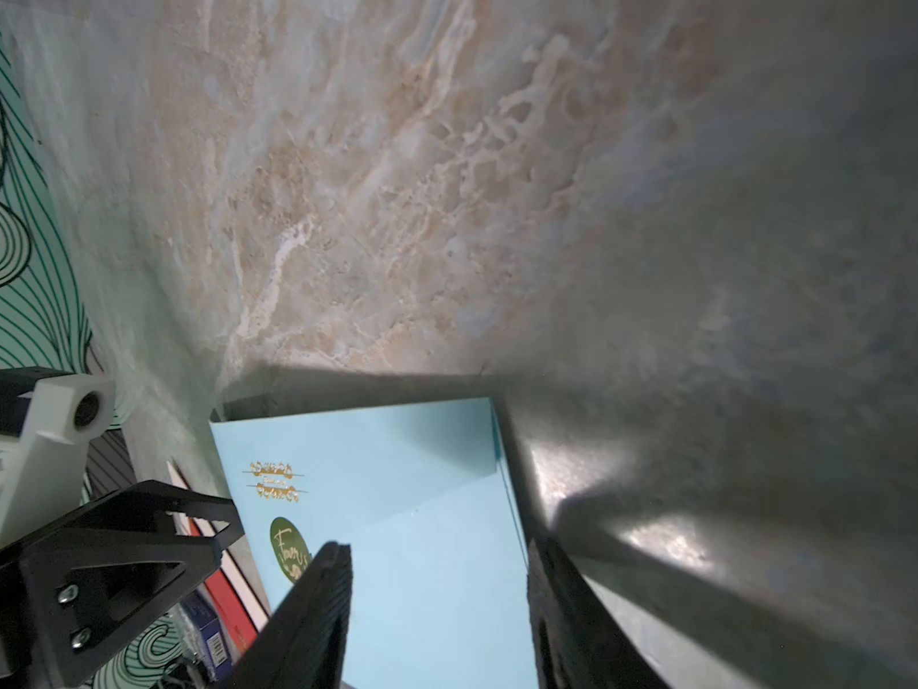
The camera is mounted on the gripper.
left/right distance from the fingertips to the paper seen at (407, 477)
left by 0.8 centimeters
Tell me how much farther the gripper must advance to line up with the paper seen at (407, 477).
2.8 centimeters
